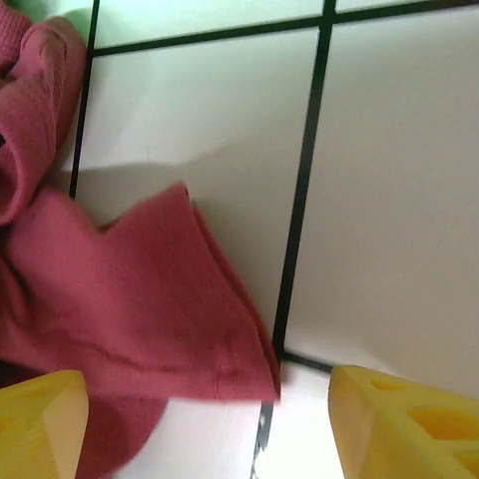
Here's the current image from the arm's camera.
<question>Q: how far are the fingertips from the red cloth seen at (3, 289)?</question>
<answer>Something like 11.0 cm.</answer>
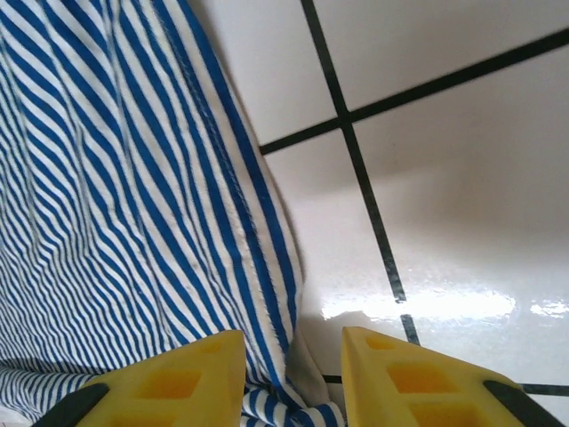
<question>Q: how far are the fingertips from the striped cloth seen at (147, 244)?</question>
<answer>Something like 11.4 cm.</answer>
